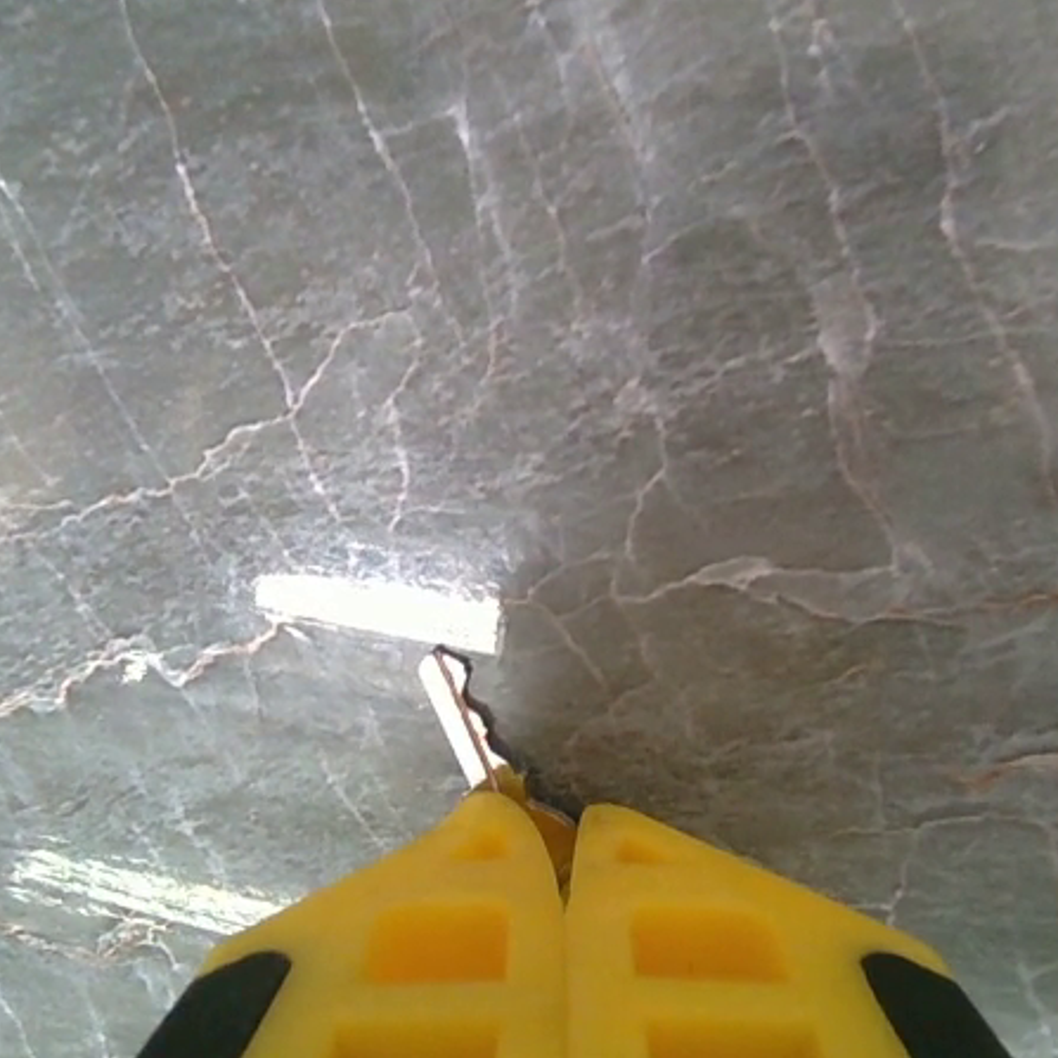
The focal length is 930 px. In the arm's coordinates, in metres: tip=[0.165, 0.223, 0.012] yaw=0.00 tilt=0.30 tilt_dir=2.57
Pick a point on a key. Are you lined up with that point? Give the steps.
Key: at (453, 711)
Spot straight below the gripper: (579, 843)
Offset right in the picture ≈ -0.013 m
Offset up in the picture ≈ 0.013 m
Picture right, in the arm's axes = (cos(yaw), sin(yaw)) = (cos(0.00), sin(0.00)) = (1.000, 0.000)
Picture up, in the arm's axes = (-sin(yaw), cos(yaw)) = (0.000, 1.000)
Move = offset right × picture right + offset up × picture up = -0.013 × (1.000, 0.000) + 0.013 × (0.000, 1.000) = (-0.013, 0.013) m
Goal = tip + move = (0.165, 0.223) + (-0.013, 0.013) = (0.152, 0.236) m
Distance to move = √((-0.013)² + 0.013²) = 0.018 m
Lined up (within 0.02 m)? 0.018 < 0.02, so yes
